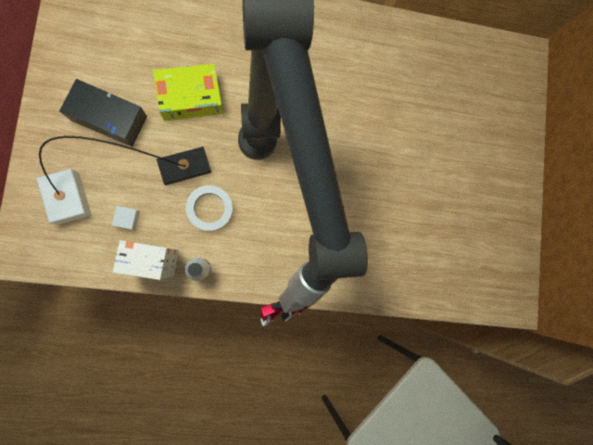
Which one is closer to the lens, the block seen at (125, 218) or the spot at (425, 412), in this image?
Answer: block seen at (125, 218)
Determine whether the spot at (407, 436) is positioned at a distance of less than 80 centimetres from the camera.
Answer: No.
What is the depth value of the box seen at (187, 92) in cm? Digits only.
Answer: 94.2
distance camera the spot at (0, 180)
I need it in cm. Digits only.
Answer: 109.0
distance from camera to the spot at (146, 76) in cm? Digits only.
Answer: 99.3
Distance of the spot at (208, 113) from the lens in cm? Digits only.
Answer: 99.1
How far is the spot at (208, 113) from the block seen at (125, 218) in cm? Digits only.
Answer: 33.1
